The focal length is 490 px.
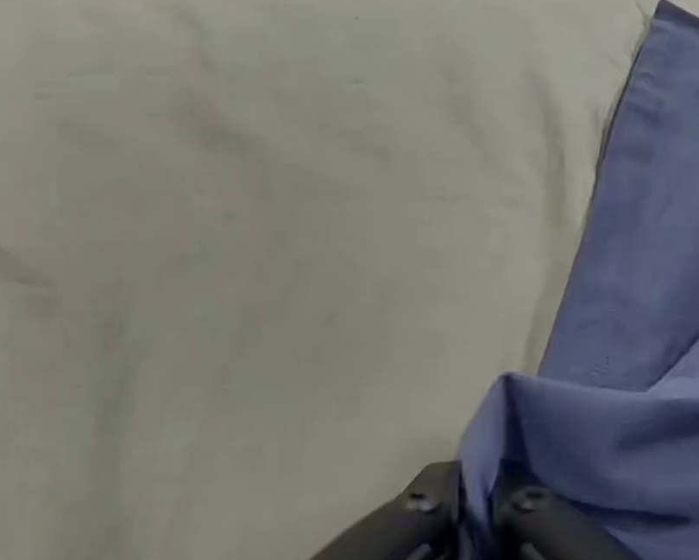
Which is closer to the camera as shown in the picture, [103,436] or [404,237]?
[103,436]

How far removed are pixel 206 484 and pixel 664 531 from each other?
140 millimetres

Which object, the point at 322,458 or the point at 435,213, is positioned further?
the point at 435,213

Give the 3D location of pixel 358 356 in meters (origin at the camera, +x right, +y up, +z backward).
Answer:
(0.002, -0.023, -0.151)

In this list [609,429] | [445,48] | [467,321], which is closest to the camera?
[609,429]

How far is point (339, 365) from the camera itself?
150 millimetres

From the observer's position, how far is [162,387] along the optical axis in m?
0.152

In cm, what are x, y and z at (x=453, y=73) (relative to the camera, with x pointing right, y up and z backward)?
(5.2, 11.1, -24.3)

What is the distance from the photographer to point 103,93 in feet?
0.878

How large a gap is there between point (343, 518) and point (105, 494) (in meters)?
0.074

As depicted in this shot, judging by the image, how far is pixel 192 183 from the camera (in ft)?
0.680

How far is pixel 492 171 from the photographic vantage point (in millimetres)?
195

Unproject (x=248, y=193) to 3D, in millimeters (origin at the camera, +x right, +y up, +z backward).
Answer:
(-42, 35, -199)

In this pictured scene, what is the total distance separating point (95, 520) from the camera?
0.421ft

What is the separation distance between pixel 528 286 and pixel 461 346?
0.115ft

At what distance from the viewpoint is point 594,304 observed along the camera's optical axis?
0.162m

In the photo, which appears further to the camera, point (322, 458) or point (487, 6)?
point (487, 6)

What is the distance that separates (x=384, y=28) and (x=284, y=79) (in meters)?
0.081

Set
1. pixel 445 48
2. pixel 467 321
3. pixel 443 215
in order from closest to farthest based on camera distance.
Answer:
pixel 467 321
pixel 443 215
pixel 445 48

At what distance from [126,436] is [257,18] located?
0.279m

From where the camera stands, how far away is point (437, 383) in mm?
143

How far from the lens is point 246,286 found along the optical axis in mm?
171

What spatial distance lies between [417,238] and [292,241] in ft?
0.150
